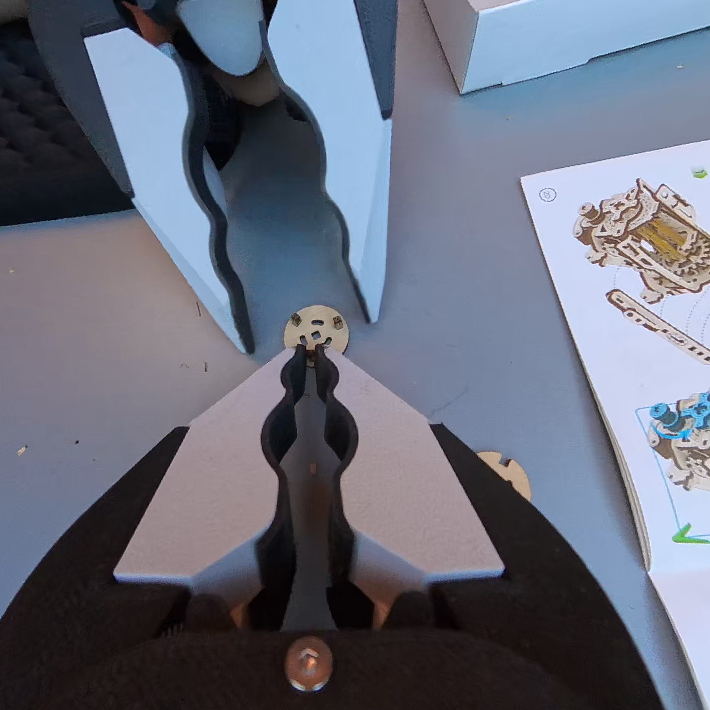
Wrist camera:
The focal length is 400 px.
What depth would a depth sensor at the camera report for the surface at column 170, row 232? 13.0 centimetres
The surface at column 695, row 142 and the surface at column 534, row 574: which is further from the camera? the surface at column 695, row 142
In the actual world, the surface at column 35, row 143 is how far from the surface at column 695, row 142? 28.5 centimetres
